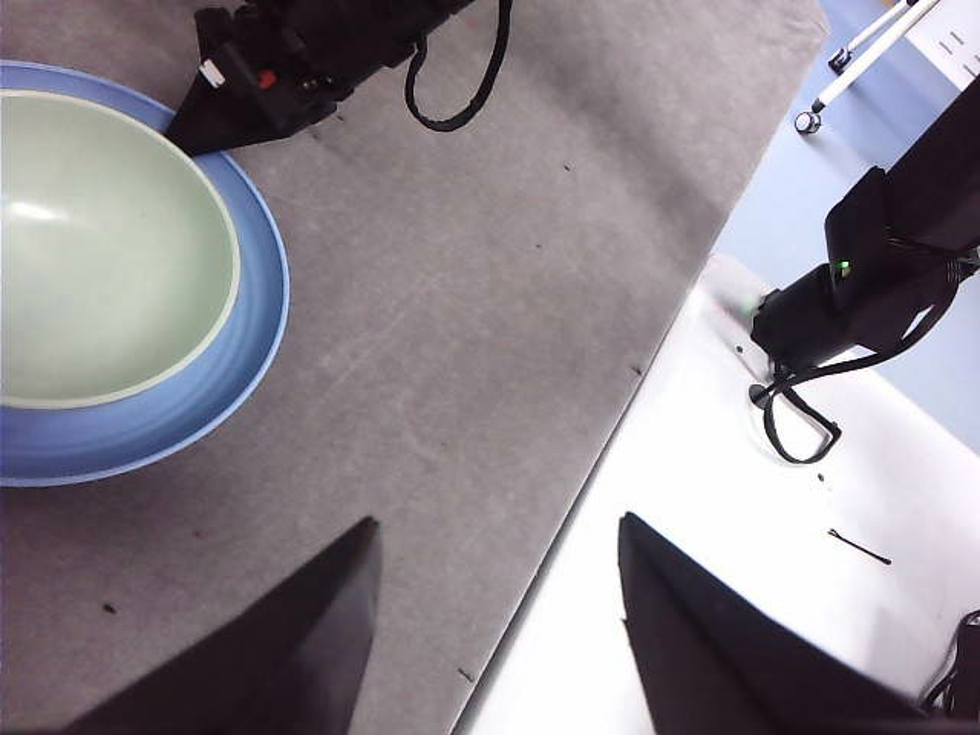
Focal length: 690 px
The bowl at <92, 245> — depth, in cm? Digits only. 33.3
What would it take, sideways and vertically, for the arm to point at the bowl at <92, 245>, in cm? Digits only. Count left and down as positive. [+19.6, -0.9]
